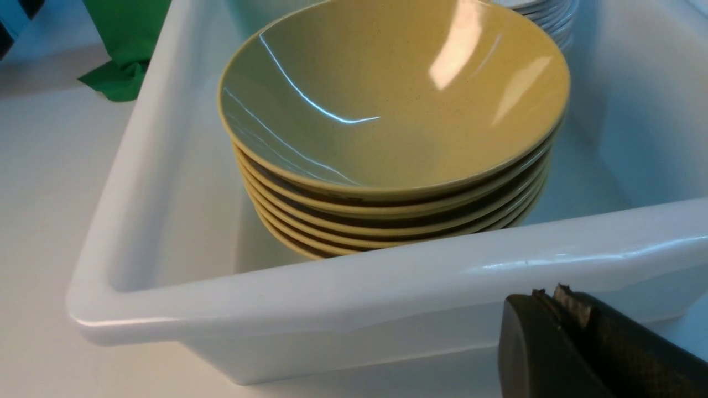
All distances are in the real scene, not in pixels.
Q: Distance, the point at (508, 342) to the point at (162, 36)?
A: 42.1 cm.
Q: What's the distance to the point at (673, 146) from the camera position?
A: 35.2 cm.
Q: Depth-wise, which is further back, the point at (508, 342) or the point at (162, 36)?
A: The point at (162, 36).
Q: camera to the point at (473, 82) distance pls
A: 37.8 cm.
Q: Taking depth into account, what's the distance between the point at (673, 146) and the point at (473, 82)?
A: 14.6 cm.
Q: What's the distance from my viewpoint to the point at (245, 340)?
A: 29.3 cm.
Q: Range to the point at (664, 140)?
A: 36.0 cm.
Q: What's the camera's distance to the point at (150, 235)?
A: 30.4 cm.
